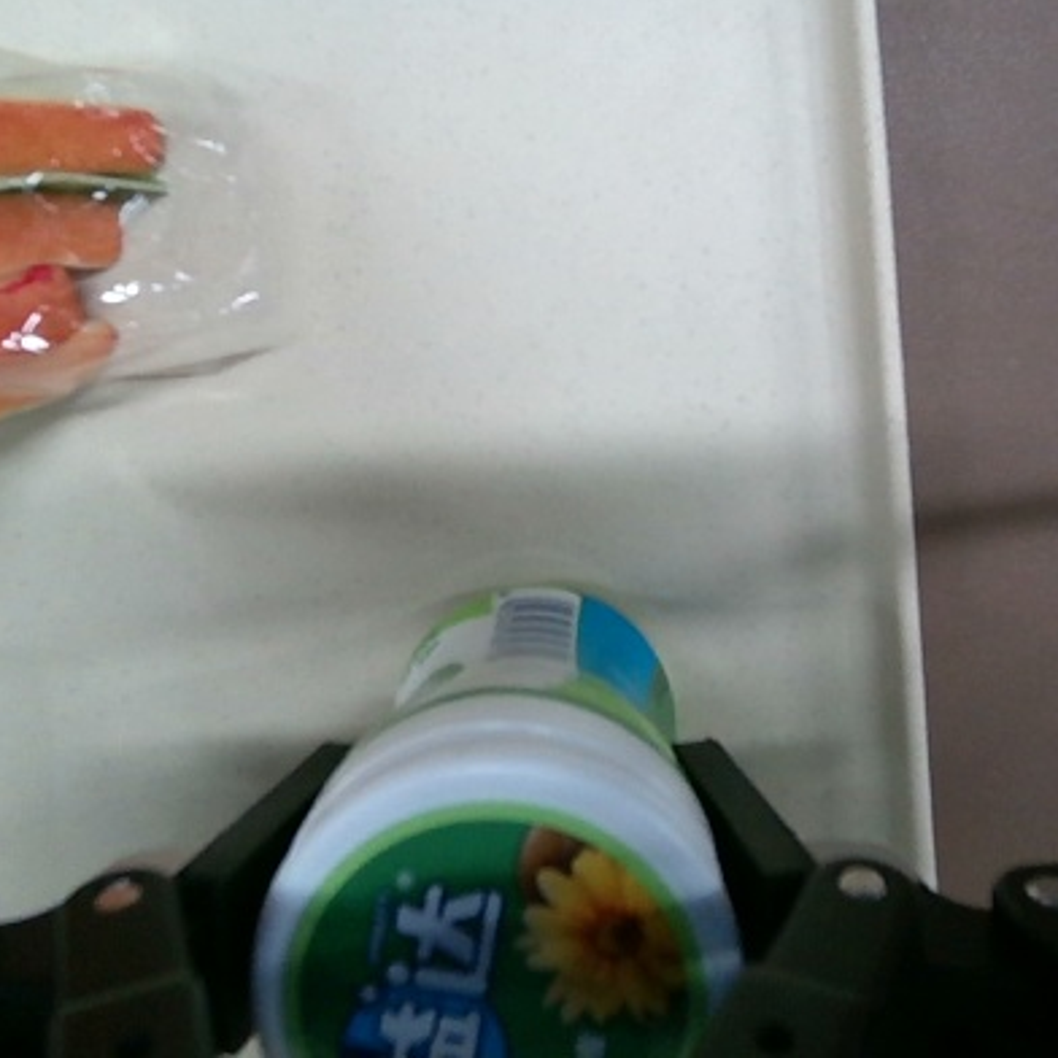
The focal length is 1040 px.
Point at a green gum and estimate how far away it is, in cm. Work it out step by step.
Pixel: (508, 840)
Opposite edges: (306, 821), (705, 821)
Apparent size = 705 − 306 = 399 px
Physical size ≈ 4.5 cm
Distance from the camera = focal length × physical size / apparent size = 1040 × 4.5 / 399 = 11.7 cm
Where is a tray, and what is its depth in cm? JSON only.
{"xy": [530, 87], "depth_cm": 18.4}
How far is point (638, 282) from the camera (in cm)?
18.7
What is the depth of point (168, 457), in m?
0.19
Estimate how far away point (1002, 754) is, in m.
0.20
